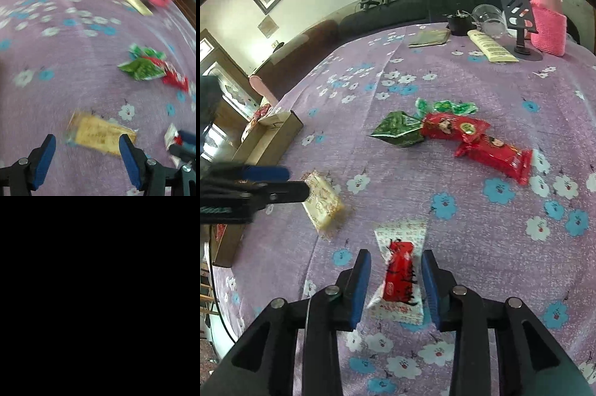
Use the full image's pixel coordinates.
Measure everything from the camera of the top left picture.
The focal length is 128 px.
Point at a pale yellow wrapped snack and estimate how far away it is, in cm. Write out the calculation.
Pixel: (104, 136)
Edge pixels: (97, 150), (105, 119)
Size in pixels = √((105 − 97)² + (150 − 119)²) = 32 px
Actual size ≈ 3.9 cm
Distance = focal length × actual size ÷ size in pixels = 128 × 3.9 ÷ 32 = 15.6 cm
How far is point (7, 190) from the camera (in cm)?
11.0
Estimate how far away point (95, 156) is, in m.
0.14
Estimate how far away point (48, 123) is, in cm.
14.6
